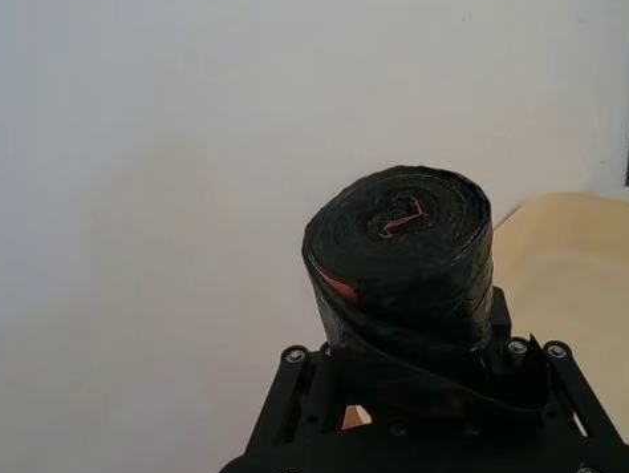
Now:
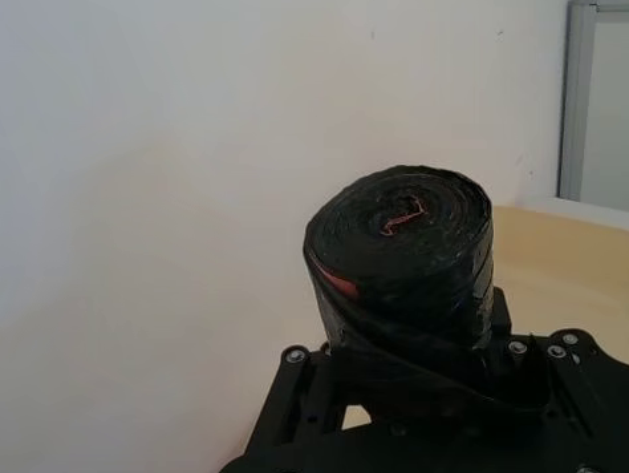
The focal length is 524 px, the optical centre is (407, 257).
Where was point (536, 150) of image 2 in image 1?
[608, 140]
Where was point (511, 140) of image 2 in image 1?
[584, 129]
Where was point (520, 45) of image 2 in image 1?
[597, 35]
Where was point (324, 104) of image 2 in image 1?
[415, 90]
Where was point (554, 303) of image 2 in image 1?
[623, 289]
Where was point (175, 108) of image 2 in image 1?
[293, 92]
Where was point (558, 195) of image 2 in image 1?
[627, 185]
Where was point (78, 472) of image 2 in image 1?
[204, 408]
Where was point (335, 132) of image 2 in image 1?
[423, 117]
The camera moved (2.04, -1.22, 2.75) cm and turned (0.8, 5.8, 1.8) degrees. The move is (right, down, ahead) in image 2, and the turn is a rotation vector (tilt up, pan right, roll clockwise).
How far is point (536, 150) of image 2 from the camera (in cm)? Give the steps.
Same point in image 1: (608, 140)
Lens distortion: small
Without the rotation = (608, 140) rotated by (-0.8, -5.8, -1.8) degrees = (545, 146)
Parallax in x = 545 - 536 = 9 px, too small to triangulate
Depth by eye ~ 72.1 cm
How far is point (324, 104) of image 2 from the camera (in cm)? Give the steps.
Same point in image 1: (415, 90)
Lens distortion: small
Without the rotation = (415, 90) rotated by (-0.8, -5.8, -1.8) degrees = (357, 98)
Parallax in x = 357 - 324 = 33 px
Pixels from centre = 357 - 407 = -50 px
Depth = (focal length * move right - pixels from centre * move ahead) / parallax = (524 * 2.04 - (-50) * 2.75) / 33 = (1068.96 - (-137.5)) / 33 = 1206.46 / 33 = 36.6 cm
